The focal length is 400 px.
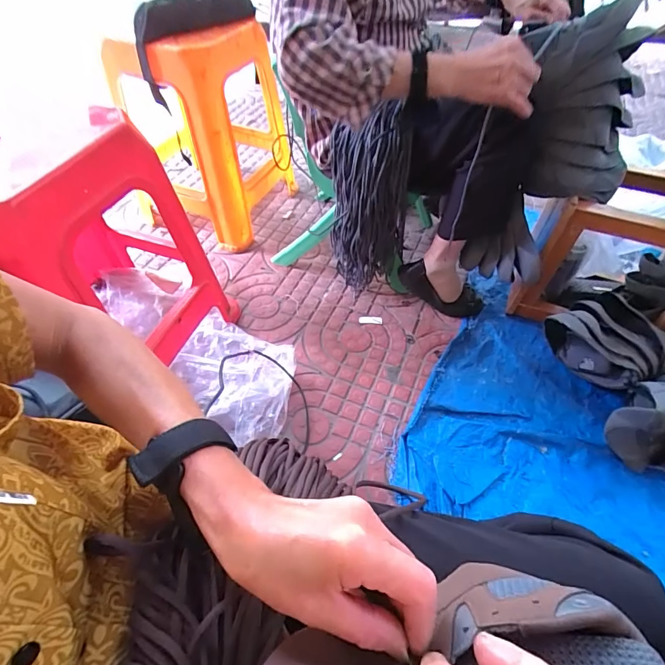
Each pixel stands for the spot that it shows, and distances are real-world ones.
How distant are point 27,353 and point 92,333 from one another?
0.039 m

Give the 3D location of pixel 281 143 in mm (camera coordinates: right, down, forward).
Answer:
(-136, -501, 1066)

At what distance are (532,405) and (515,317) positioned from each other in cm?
23.6

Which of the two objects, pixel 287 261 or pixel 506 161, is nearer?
pixel 506 161

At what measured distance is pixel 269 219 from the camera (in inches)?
45.99

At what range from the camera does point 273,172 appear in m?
1.063

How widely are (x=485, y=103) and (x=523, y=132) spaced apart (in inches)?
3.82

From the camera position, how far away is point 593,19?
60.8 centimetres

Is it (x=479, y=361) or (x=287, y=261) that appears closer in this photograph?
(x=479, y=361)

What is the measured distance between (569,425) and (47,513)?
0.861 m

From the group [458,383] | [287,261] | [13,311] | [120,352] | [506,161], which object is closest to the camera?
[13,311]

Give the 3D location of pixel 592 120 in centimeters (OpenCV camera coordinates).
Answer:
(41.9, -34.2, 64.9)

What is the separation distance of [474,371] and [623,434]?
282 mm

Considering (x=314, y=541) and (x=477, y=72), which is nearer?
(x=314, y=541)

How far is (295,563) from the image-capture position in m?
0.191

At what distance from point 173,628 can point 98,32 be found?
3.496ft

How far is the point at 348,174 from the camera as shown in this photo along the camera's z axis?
754mm

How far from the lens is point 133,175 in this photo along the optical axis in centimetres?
58.8

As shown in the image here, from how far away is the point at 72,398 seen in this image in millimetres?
437

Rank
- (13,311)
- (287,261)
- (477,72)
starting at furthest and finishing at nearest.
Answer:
(287,261), (477,72), (13,311)

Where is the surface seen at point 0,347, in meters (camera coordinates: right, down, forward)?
(-0.198, 0.009, 0.238)

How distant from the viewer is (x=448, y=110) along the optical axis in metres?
0.622

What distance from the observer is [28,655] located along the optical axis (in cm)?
19.7
